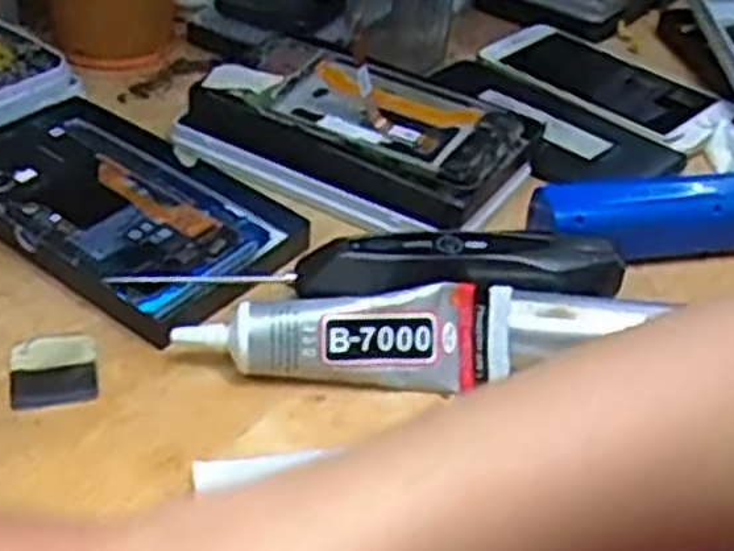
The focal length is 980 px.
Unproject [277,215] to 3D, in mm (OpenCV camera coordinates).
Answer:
(-45, -30, 488)

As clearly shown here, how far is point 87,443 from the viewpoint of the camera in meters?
0.377

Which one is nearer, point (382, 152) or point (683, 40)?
point (382, 152)

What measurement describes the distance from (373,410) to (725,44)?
394 millimetres

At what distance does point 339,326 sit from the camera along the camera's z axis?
400 mm

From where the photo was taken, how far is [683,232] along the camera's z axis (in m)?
0.489

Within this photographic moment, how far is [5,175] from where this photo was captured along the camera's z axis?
1.591 ft

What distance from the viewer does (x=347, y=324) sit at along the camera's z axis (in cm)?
40.0

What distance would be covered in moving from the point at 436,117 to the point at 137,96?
0.193 metres

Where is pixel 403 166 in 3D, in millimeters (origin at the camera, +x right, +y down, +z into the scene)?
(18, -54, 490)

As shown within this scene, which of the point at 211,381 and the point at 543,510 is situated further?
the point at 211,381

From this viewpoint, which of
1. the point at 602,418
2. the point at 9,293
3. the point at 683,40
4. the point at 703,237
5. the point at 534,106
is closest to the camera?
the point at 602,418

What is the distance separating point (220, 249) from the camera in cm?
45.6

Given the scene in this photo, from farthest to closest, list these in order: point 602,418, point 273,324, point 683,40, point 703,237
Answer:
point 683,40
point 703,237
point 273,324
point 602,418

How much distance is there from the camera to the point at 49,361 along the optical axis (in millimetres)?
407

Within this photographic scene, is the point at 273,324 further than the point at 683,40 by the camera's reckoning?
No

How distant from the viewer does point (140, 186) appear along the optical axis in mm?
490

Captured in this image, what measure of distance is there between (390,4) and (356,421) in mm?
312

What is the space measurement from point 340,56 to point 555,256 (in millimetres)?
197

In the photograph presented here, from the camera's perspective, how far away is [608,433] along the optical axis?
0.253 m

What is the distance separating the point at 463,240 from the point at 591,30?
316 mm

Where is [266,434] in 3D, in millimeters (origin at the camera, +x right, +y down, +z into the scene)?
(-40, 63, 384)

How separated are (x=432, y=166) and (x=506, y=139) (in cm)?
5.1
